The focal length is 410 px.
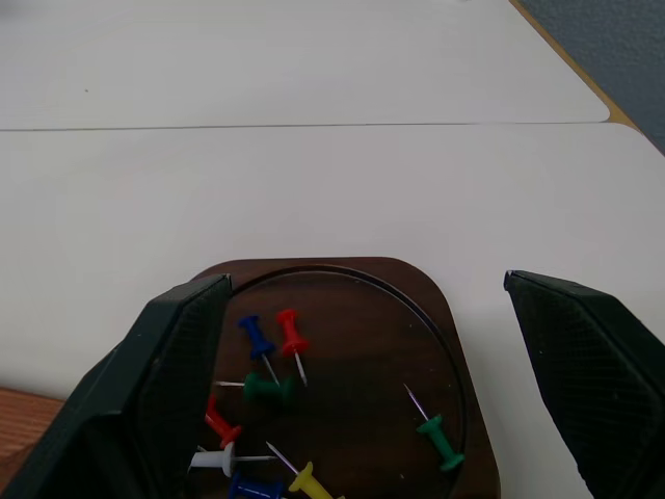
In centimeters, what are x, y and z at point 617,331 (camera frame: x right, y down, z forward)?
(4.7, 1.3, 6.6)

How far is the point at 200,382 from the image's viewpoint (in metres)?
0.08

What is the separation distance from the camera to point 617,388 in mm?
63

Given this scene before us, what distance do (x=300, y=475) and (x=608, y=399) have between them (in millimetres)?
86

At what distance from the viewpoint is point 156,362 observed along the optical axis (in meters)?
0.06

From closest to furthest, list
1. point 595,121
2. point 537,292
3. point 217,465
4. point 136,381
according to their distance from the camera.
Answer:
point 136,381
point 537,292
point 217,465
point 595,121

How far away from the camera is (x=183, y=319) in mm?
71

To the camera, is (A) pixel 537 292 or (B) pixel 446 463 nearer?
(A) pixel 537 292

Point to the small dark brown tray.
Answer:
(416, 312)

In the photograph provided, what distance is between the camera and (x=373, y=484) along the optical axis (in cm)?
11.9

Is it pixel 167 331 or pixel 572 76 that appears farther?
pixel 572 76

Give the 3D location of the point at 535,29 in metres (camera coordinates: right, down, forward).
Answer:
(0.180, -0.190, 0.350)

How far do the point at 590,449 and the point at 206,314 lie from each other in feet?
0.24

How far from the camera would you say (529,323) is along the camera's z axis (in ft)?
0.30

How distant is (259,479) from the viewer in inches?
4.71

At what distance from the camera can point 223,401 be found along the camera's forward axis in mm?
131

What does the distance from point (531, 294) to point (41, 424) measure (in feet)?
0.43
